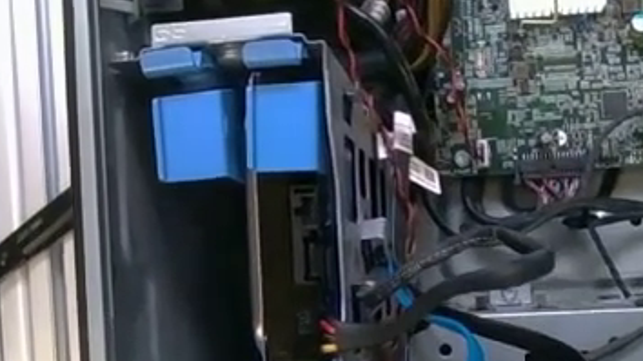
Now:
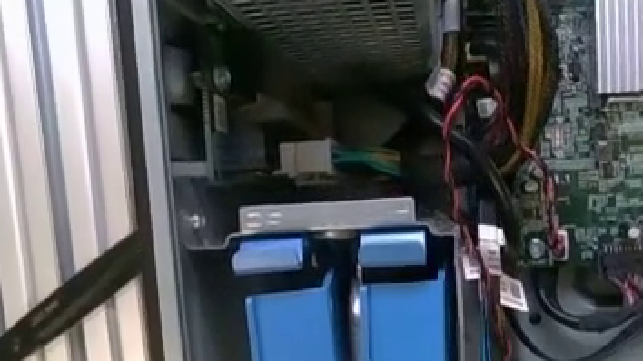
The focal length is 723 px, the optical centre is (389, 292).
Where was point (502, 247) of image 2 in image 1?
[414, 134]
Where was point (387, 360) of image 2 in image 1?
[268, 147]
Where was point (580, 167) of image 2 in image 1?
[500, 85]
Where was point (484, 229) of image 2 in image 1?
[398, 116]
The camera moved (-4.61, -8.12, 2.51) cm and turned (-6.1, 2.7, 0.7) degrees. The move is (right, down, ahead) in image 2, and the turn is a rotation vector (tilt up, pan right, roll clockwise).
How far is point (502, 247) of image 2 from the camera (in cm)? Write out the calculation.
Same point in image 1: (414, 134)
Lens distortion: small
Corrected for the turn = (414, 134) rotated by (6.1, -2.7, -0.7) degrees = (378, 51)
Shift in y = 51 - 247 = -196 px
Pixels from centre = 51 - 292 = -241 px
Depth = (focal length * move down - pixels from centre * move ahead) / shift = (723 * (-8.12) - (-241) * 2.51) / (-196) = (-5870.76 - (-604.91)) / (-196) = -5265.85 / (-196) = 26.9 cm
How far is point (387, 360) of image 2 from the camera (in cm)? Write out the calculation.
Same point in image 1: (268, 147)
Lens distortion: small
Corrected for the turn = (268, 147) rotated by (6.1, -2.7, -0.7) degrees = (226, 65)
Shift in y = 65 - 360 = -295 px
Pixels from centre = 65 - 292 = -227 px
Depth = (focal length * move down - pixels from centre * move ahead) / shift = (723 * (-8.12) - (-227) * 2.51) / (-295) = (-5870.76 - (-569.77)) / (-295) = -5300.99 / (-295) = 18.0 cm
